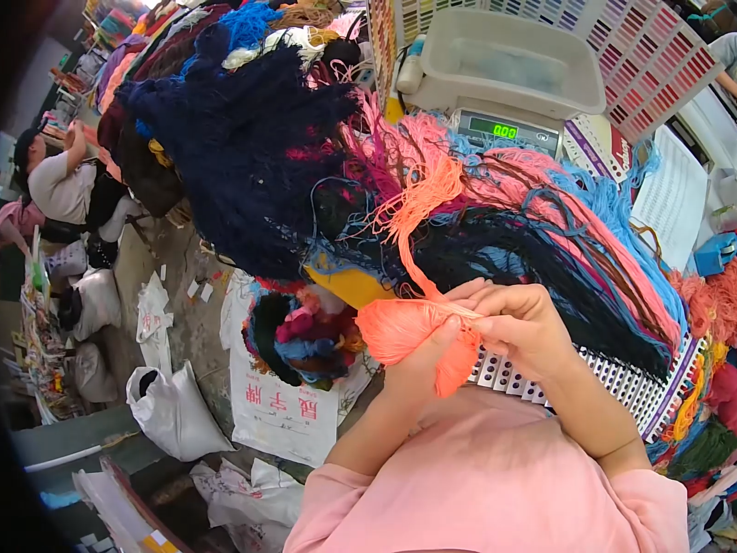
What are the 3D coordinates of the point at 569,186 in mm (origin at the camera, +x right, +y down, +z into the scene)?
(308, -142, 343)

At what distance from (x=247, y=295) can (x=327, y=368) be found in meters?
0.493

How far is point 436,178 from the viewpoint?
0.370 m

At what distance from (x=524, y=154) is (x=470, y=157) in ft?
0.285

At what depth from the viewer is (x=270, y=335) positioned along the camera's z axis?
88.3 cm

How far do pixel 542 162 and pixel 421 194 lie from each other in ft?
0.657

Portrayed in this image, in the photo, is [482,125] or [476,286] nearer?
[476,286]

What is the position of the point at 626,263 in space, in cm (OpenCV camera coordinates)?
(38.3, -1.8, 29.3)

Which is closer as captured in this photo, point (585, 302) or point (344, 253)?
point (585, 302)

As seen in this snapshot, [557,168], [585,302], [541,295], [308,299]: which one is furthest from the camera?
[308,299]

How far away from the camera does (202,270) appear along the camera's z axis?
4.026 feet

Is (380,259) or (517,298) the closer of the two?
(517,298)

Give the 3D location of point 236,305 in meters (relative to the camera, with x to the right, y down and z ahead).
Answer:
(-0.589, 0.129, 1.155)

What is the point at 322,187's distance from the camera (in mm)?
397

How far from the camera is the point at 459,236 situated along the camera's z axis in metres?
0.379

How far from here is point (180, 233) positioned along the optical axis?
124.4cm

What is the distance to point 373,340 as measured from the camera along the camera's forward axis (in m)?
0.236

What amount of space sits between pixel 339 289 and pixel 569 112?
0.458 m

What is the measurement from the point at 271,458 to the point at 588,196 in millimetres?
1464

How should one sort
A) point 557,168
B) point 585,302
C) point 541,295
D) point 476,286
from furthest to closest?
point 557,168 → point 585,302 → point 476,286 → point 541,295

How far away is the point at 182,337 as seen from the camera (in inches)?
49.01

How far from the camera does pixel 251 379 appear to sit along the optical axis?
111.8 cm

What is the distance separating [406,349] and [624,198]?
1.499 feet
